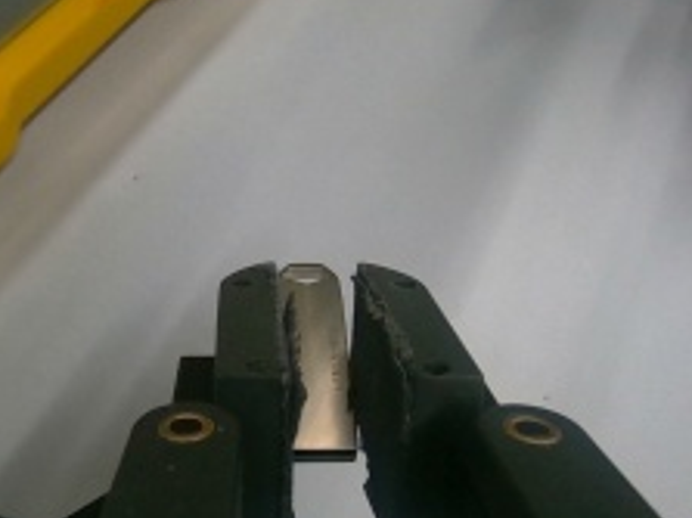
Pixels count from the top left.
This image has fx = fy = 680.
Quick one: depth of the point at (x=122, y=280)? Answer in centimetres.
The camera is 17.3cm from the point at (x=122, y=280).
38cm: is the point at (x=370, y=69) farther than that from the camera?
no
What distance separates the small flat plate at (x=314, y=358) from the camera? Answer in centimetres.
Depth: 9.5cm.
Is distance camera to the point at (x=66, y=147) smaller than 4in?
no
